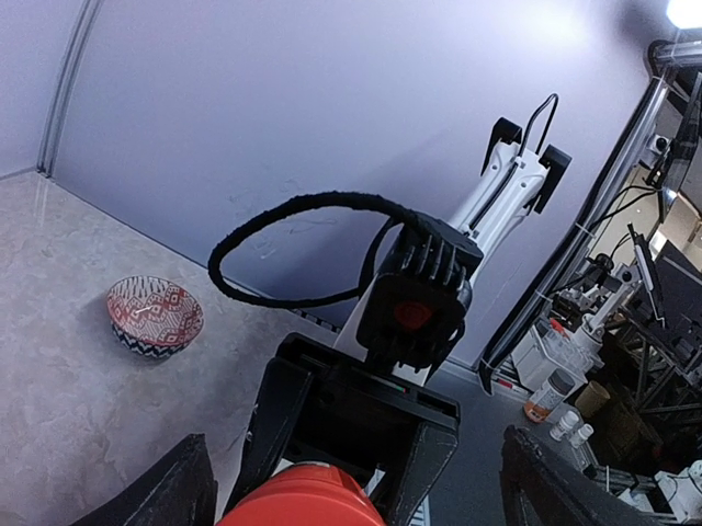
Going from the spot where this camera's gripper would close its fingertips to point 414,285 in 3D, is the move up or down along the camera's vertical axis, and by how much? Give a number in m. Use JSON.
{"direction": "up", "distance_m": 0.043}

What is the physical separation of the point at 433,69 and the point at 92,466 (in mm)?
680

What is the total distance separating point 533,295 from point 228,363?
0.544m

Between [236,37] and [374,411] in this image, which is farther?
[236,37]

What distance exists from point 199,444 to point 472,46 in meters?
0.646

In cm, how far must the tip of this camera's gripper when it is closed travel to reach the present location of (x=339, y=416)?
8.6

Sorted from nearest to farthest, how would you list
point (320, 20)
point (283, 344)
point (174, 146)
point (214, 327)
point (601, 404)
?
point (283, 344), point (214, 327), point (320, 20), point (174, 146), point (601, 404)

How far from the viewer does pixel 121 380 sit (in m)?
0.351

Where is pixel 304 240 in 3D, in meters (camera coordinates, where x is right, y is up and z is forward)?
(-0.085, 0.041, 0.680)

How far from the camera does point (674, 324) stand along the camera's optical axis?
2877mm

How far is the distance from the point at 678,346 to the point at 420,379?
13.201ft

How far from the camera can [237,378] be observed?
0.447 meters

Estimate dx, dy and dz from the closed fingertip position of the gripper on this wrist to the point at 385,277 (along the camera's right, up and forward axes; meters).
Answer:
(0.010, 0.046, 0.041)

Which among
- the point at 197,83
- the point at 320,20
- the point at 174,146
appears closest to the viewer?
the point at 320,20

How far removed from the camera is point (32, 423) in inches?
9.70

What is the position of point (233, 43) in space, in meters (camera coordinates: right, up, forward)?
(-0.201, 0.372, 0.561)

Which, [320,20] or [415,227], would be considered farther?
[320,20]

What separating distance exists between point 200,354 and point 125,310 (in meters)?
0.108

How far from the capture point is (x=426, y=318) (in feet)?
0.461

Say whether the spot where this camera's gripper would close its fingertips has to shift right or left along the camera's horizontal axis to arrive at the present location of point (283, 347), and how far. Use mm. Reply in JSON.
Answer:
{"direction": "left", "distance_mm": 35}

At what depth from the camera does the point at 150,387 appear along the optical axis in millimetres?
368

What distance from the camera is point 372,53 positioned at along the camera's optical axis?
1.830ft

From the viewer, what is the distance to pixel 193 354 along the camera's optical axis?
44.4cm

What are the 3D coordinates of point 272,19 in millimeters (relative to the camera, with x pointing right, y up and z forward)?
(-132, 403, 543)

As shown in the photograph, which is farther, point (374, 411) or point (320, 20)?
point (320, 20)

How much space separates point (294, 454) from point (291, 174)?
52.5cm

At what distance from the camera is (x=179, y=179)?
0.653 meters
